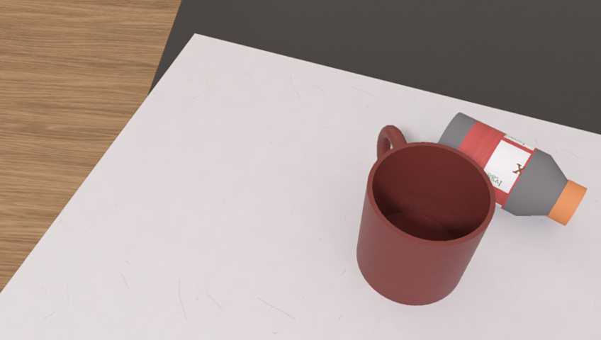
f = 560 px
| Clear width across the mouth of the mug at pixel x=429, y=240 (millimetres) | 69 |
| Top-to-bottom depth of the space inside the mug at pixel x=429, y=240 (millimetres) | 76 |
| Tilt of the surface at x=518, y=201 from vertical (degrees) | 13 |
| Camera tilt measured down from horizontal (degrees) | 52 |
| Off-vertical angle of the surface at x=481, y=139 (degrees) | 79 |
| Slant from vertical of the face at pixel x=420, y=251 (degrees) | 0 |
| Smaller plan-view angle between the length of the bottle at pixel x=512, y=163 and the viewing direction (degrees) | 54 |
